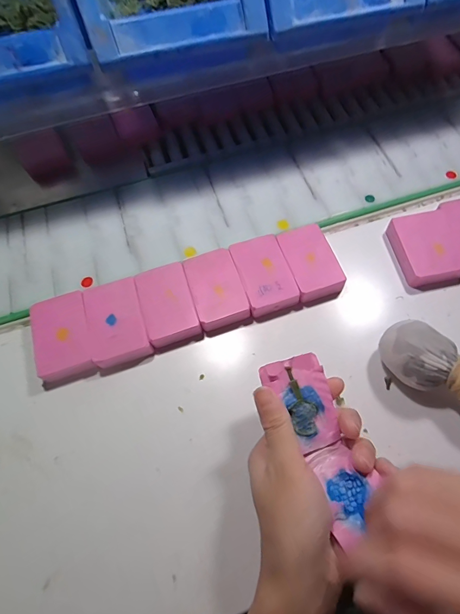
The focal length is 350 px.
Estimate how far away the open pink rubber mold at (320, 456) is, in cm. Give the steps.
Edge pixels: (278, 361), (361, 535)
True size ~ 12.7 cm
Size in pixels = sqrt((361 - 278)**2 + (535 - 361)**2) = 193 px
Depth = focal length * true size / size in pixels = 350 * 12.7 / 193 = 23.0 cm
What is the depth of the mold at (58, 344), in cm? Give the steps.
Edge pixels: (52, 298), (68, 380)
True size ~ 7.1 cm
Size in pixels = sqrt((68 - 52)**2 + (380 - 298)**2) = 84 px
Depth = focal length * true size / size in pixels = 350 * 7.1 / 84 = 29.6 cm
